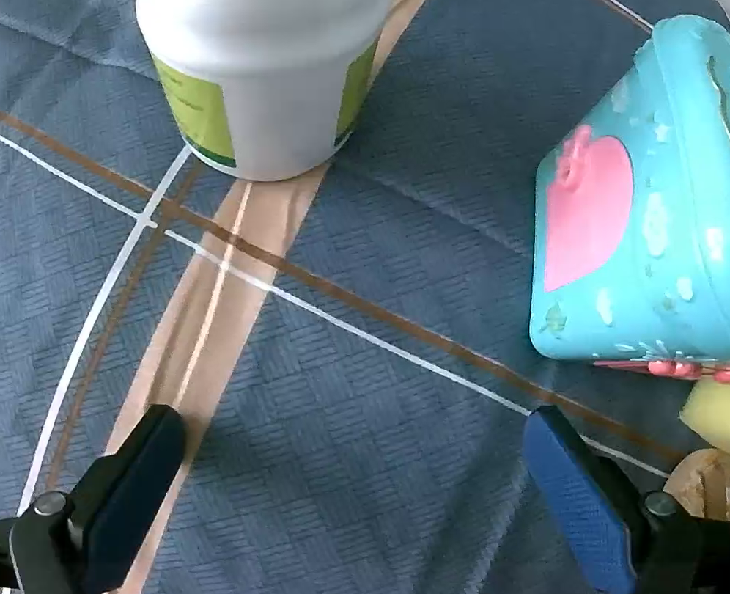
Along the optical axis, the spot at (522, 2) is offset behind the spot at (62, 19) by 3.1 cm.
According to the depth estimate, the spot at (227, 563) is 10.6 cm from the camera.
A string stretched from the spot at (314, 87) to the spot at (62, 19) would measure 14.7 cm.
